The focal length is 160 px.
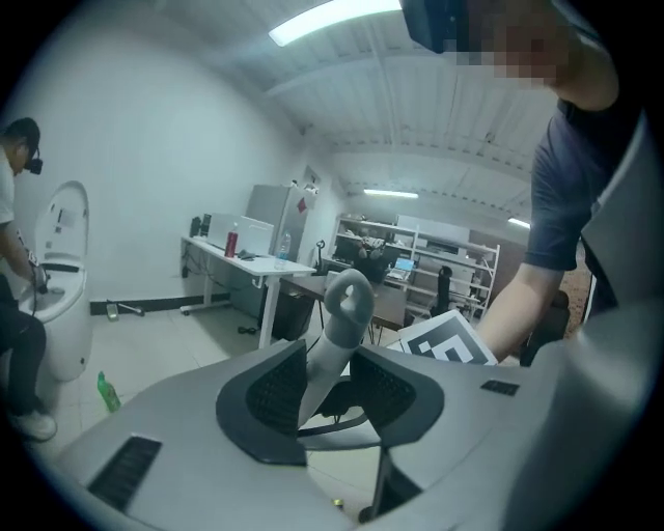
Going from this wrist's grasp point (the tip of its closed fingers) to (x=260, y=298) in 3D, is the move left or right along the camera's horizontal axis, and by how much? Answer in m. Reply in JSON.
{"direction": "left", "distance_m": 0.692}

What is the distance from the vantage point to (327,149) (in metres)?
2.542

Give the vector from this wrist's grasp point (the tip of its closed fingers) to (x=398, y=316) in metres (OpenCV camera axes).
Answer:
(0.297, 0.185, 0.491)

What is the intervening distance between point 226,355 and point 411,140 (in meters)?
3.461

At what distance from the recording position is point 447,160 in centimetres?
180.7

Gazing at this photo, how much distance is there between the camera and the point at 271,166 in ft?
6.044

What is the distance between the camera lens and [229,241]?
78.9 cm

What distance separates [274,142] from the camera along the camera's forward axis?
175.4 centimetres

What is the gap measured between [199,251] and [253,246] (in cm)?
81.4

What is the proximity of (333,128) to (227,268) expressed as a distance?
2630mm

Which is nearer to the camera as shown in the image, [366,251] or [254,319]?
[254,319]

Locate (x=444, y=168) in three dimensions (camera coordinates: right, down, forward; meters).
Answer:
(2.167, -1.684, 2.217)

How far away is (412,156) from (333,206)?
2.054m

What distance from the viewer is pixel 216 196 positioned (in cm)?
134.5

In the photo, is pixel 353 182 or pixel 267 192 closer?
pixel 267 192

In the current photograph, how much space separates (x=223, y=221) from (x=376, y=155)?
2877mm

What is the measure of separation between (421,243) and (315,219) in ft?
11.151

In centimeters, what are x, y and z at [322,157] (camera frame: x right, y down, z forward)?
(-7.2, -182.9, 247.7)

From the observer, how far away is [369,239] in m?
2.042

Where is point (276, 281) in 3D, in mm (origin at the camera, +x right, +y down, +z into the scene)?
(-326, 140, 991)

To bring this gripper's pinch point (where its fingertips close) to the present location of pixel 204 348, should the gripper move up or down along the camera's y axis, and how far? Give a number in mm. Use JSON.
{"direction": "down", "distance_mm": 625}

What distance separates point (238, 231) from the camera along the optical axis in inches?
35.55

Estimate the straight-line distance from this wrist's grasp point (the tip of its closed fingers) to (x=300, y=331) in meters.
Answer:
1.550

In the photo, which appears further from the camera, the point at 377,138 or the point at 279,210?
the point at 377,138

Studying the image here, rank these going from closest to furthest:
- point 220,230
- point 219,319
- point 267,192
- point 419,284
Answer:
point 220,230
point 219,319
point 267,192
point 419,284

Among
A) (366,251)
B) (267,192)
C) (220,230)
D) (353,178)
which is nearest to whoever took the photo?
(220,230)

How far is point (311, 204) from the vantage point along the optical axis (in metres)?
2.497
